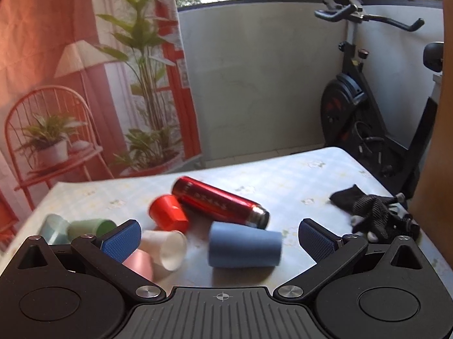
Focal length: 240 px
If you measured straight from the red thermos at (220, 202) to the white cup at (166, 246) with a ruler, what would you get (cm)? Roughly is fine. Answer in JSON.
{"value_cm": 12}
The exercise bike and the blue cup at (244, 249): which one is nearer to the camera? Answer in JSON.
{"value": "blue cup"}
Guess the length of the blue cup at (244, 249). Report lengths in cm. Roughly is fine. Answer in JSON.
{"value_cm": 10}
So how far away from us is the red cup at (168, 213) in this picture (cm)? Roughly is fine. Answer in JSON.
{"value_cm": 42}
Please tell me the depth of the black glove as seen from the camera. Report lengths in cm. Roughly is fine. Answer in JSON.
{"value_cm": 35}
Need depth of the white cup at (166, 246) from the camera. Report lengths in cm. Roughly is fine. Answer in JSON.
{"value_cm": 35}
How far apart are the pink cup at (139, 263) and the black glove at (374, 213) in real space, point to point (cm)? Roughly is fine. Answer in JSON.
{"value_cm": 38}
